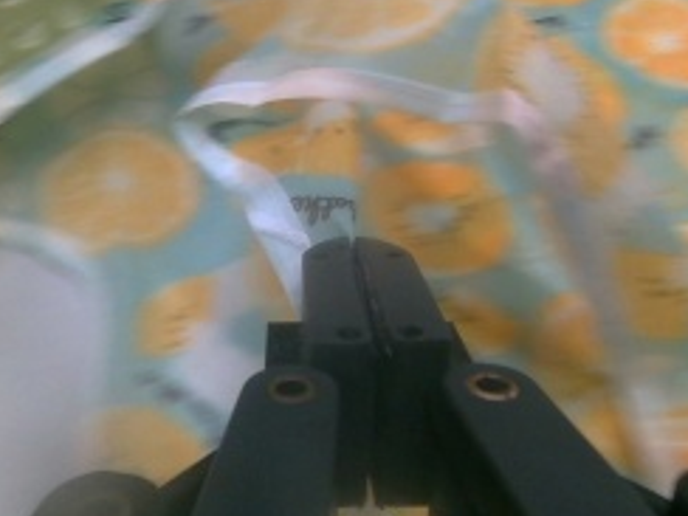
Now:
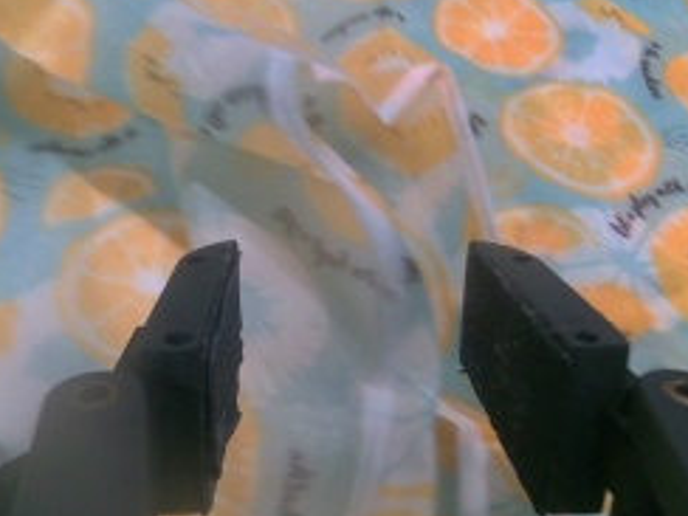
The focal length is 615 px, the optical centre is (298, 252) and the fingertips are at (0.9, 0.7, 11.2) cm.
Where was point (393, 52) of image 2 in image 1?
[558, 61]
